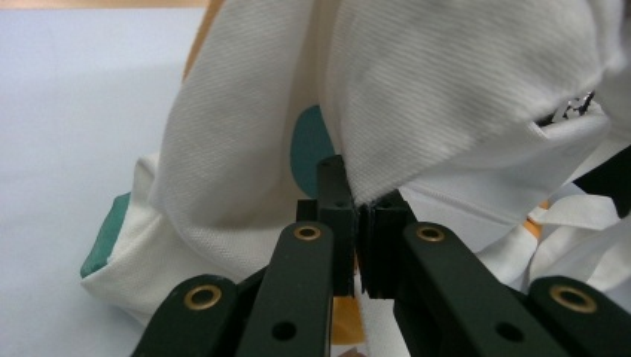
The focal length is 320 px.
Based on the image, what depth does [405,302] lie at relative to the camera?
77mm

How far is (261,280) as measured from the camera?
0.070 m

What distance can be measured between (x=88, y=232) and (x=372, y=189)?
149mm

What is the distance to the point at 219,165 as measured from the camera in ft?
0.388

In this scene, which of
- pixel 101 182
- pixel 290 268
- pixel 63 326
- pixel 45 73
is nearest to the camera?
pixel 290 268

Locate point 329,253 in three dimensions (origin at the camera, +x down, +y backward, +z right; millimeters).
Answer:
(16, -67, 3)

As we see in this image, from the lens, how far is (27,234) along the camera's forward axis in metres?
0.150

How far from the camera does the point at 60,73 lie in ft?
0.711

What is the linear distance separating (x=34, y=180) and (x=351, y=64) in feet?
0.584

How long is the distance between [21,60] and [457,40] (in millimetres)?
271

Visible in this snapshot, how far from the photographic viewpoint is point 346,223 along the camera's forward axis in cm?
7.9

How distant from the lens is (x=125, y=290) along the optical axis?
0.425 feet

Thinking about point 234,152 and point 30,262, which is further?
point 30,262

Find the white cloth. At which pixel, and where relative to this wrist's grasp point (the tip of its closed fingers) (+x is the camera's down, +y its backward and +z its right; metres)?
(463, 89), offset (-0.028, 0.039, 0.025)

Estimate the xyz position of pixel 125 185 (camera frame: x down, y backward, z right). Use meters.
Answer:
(0.004, -0.182, -0.108)

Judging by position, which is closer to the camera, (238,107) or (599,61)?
(599,61)

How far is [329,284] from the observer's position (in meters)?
0.060

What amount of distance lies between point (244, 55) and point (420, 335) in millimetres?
87
